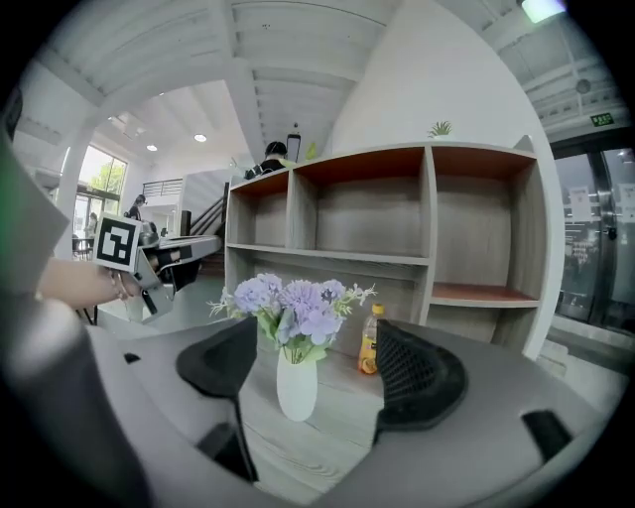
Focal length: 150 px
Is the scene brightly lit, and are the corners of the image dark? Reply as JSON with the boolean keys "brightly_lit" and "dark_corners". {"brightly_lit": true, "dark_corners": true}
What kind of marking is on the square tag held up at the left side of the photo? A black-and-white blocky square pattern
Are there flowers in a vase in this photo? Yes, there are.
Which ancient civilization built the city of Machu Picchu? Machu Picchu was built by the Inca civilization in the 15th century.
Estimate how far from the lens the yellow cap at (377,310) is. 34.3 centimetres
